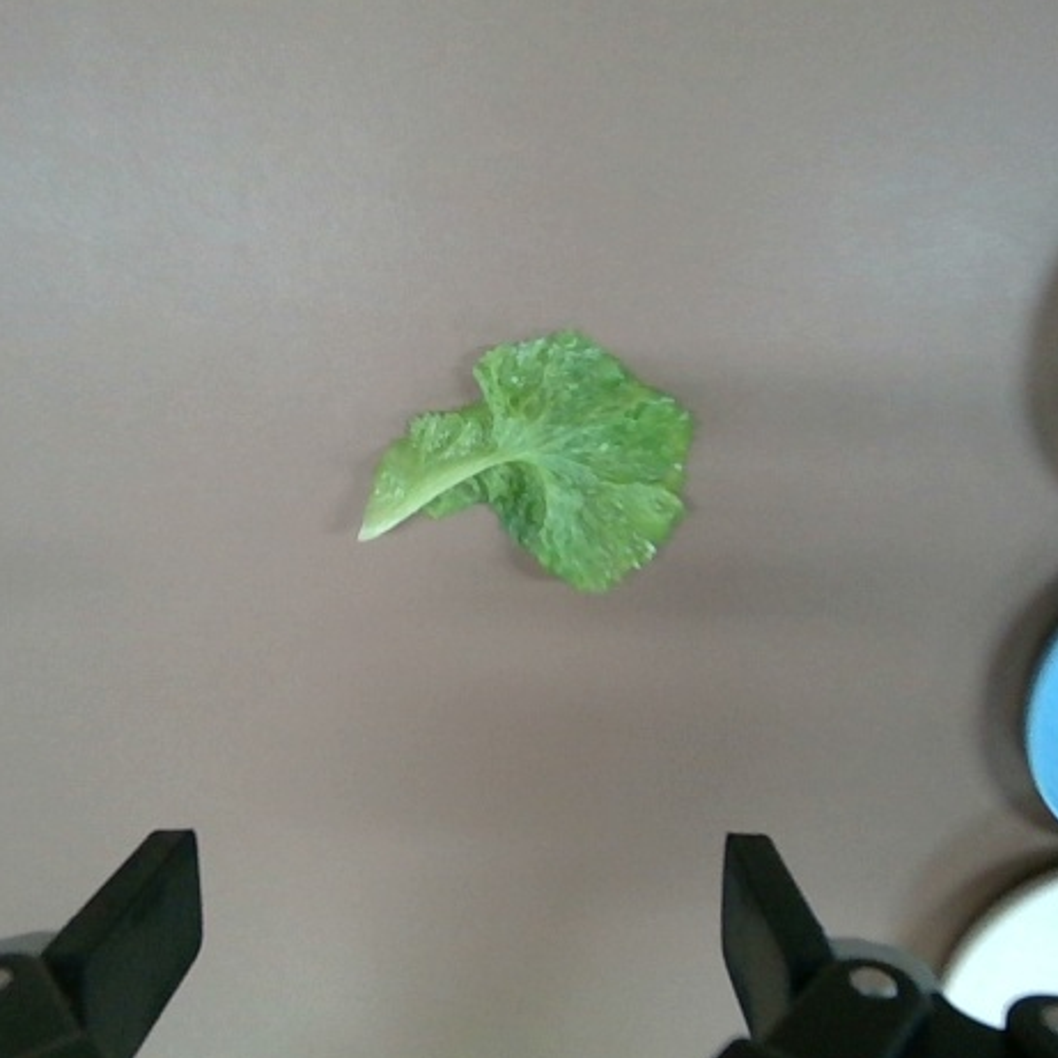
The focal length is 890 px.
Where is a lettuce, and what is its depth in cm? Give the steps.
Position in the image: (572, 448)
Edge pixels: (411, 423), (682, 484)
Size in the image = √((682 - 411)² + (484 - 423)²) = 278 px
Real size ≈ 14.2 cm
Distance from the camera = focal length × real size / size in the image = 890 × 14.2 / 278 = 45.5 cm
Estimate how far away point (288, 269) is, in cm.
42.8
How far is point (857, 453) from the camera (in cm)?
47.0
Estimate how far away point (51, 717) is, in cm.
48.5
